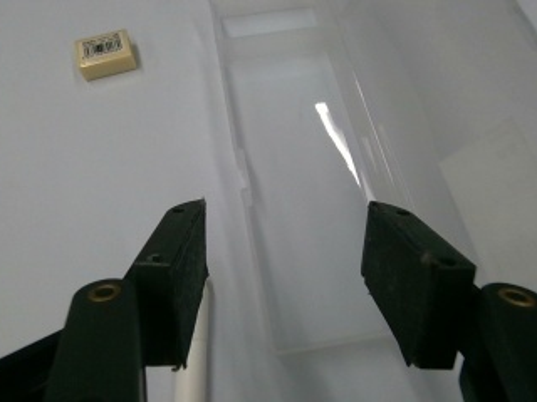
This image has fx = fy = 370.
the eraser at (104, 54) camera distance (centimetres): 21.5
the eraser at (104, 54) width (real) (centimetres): 3.2
